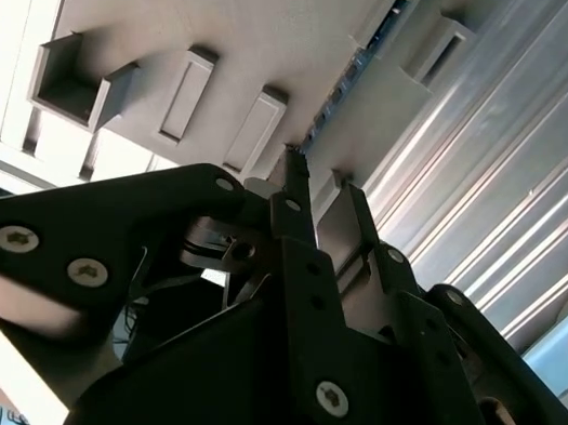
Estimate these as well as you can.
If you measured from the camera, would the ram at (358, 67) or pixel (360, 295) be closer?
Pixel (360, 295).
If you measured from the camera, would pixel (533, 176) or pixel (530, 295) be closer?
Pixel (533, 176).
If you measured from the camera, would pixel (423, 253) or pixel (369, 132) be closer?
Pixel (369, 132).
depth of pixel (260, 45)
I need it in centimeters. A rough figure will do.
Somewhere near 25 cm.
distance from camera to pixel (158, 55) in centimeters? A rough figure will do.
Maybe 25 cm.
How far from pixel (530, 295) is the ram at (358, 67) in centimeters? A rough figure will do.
My estimate is 24 cm.
